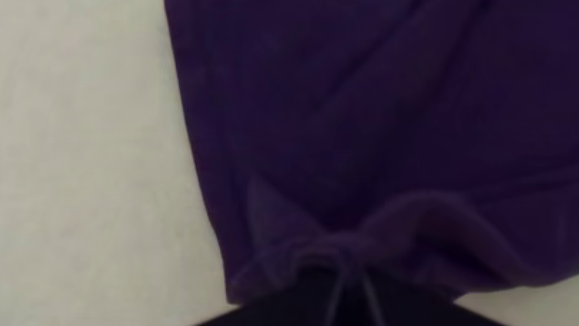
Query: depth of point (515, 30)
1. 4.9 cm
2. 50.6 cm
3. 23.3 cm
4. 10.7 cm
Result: 3.
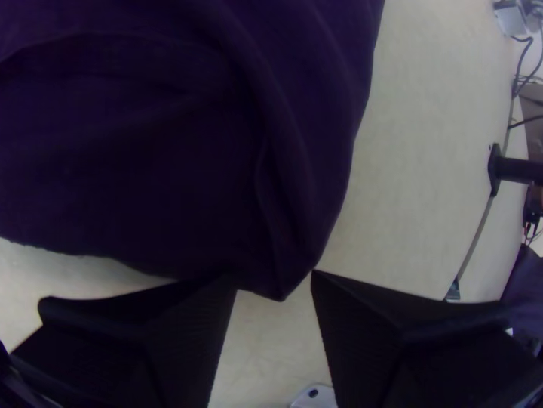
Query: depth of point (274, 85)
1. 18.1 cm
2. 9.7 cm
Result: 2.
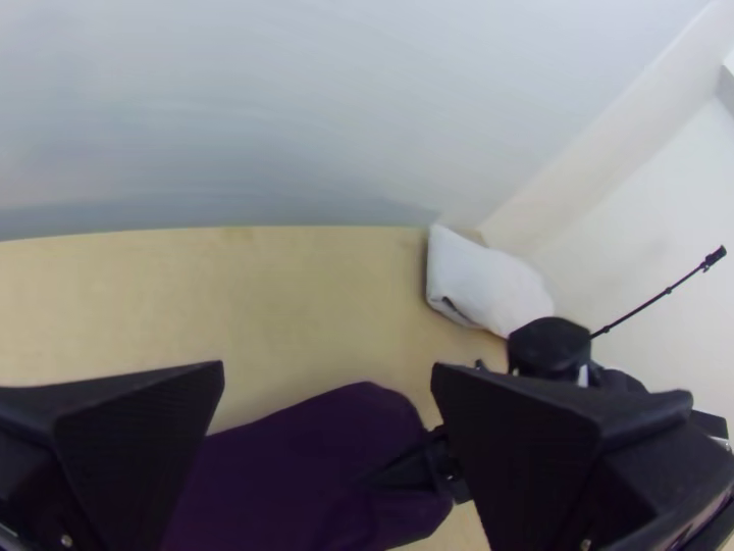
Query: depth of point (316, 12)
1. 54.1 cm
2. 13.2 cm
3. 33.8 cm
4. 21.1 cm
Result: 3.
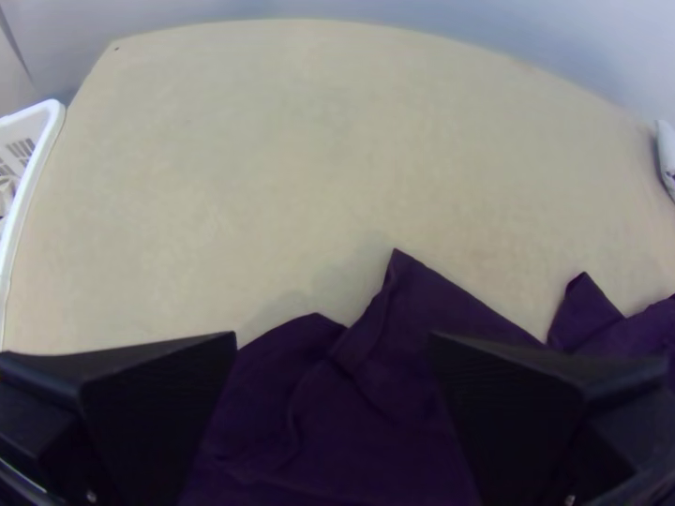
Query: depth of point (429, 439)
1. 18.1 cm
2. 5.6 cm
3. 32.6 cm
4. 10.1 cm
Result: 1.
